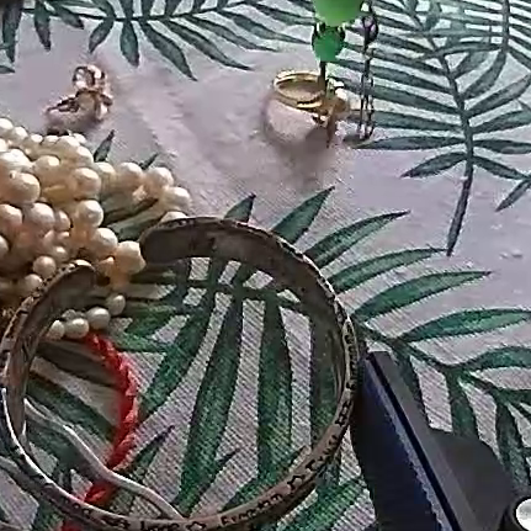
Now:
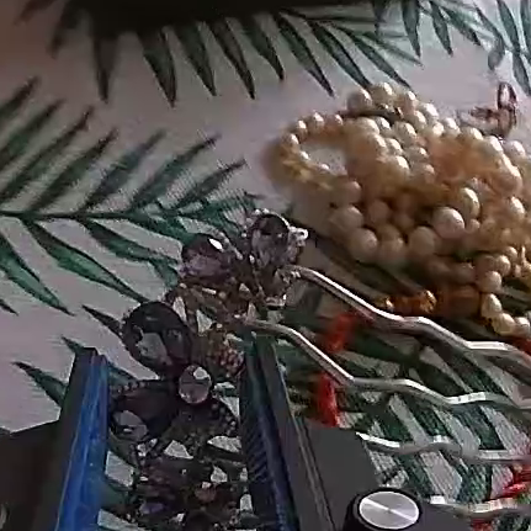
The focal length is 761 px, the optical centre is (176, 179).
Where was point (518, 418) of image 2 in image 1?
[98, 425]
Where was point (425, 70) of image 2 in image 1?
[18, 76]
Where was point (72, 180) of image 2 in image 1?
out of view
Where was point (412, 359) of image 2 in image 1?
out of view
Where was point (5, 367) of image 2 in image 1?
out of view
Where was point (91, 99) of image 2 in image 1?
out of view
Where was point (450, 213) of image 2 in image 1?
out of view
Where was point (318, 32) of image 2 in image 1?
out of view
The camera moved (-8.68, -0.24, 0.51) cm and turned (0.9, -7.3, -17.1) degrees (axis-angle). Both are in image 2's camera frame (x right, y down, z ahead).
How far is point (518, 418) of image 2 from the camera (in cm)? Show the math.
Match in image 1: (98, 425)
Lens distortion: too large to triangulate
Depth by eye ≈ 14.9 cm
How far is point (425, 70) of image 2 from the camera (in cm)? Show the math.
Match in image 1: (18, 76)
Lens distortion: too large to triangulate
Depth by eye ≈ 22.7 cm
